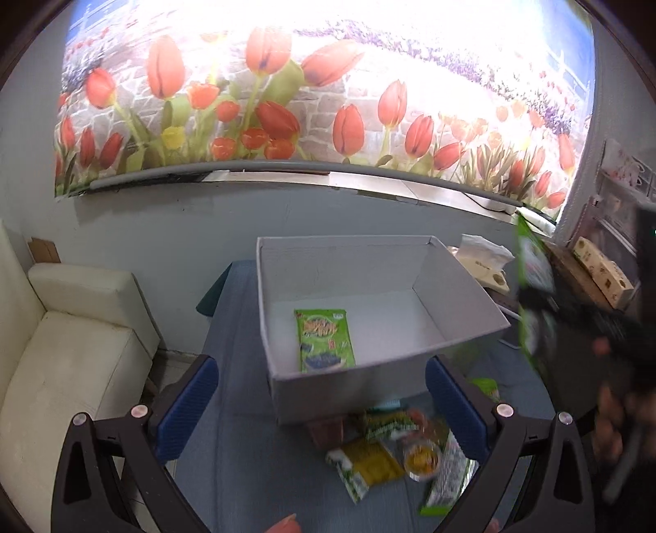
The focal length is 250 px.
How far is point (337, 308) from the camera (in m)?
0.403
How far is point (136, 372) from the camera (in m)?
0.603
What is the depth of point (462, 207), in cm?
54.2
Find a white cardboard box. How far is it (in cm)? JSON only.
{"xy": [413, 304], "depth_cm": 43.3}
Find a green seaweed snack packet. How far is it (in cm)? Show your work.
Location: (324, 339)
Edges: (299, 341), (349, 335)
Apparent size = sqrt((349 - 299)^2 + (341 - 335)^2) = 50 px
True size ≈ 6.9 cm
Depth = focal length * true size / apparent size = 250 * 6.9 / 50 = 34.5 cm
